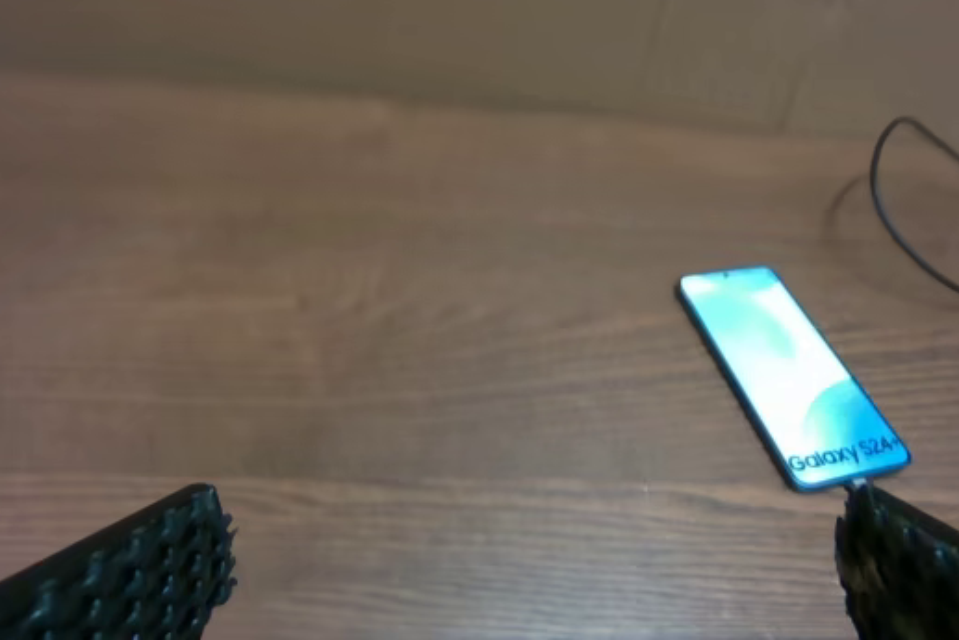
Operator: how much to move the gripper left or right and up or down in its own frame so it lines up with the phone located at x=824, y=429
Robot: Right: 6.7 inches, then down: 5.4 inches.
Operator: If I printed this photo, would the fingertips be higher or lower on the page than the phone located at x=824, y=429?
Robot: Lower.
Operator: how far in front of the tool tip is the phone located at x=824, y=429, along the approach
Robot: 7.9 inches.
